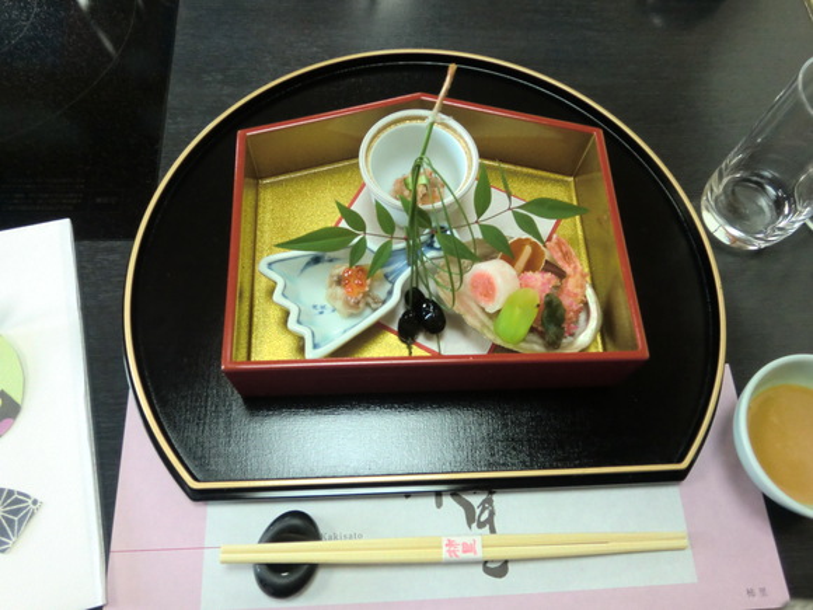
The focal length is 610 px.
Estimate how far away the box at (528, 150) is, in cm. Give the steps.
Edge pixels: (228, 254), (629, 254)
Actual span ≈ 23.5 cm
Span in the image = 629 − 228 = 401 px
Distance from the camera = focal length × actual span / span in the image = 610 × 23.5 / 401 = 35.7 cm
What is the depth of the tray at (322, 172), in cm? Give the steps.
Edge pixels: (228, 245), (626, 245)
Actual span ≈ 23.3 cm
Span in the image = 626 − 228 = 398 px
Distance from the camera = focal length × actual span / span in the image = 610 × 23.3 / 398 = 35.7 cm
